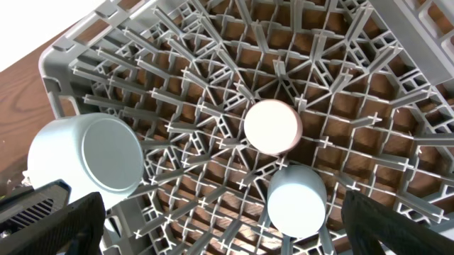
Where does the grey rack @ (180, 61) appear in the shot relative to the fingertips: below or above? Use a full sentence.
The grey rack @ (180, 61) appears above the fingertips in the shot.
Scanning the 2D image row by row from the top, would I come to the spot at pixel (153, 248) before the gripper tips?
No.
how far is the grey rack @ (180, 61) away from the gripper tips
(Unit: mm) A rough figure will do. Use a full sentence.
The distance from the fingertips to the grey rack @ (180, 61) is 341 millimeters.
